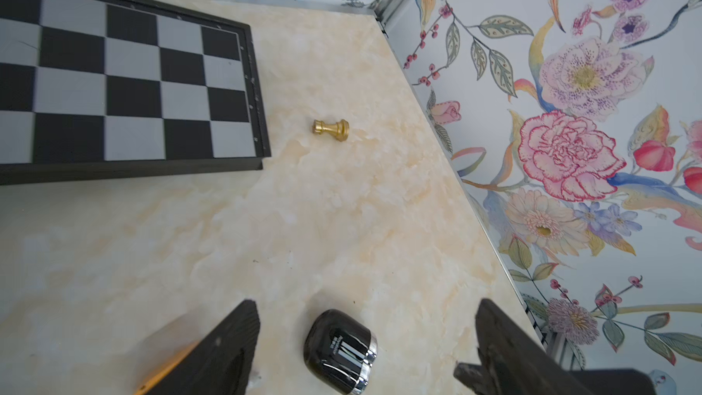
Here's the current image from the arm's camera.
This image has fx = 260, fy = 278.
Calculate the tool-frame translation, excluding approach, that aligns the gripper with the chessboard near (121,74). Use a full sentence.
Aligning the claw with the chessboard near (121,74) in gripper coordinates takes 0.210 meters left and 0.055 meters up.
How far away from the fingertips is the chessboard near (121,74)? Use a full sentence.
Right now, the chessboard near (121,74) is 0.275 meters from the gripper tips.
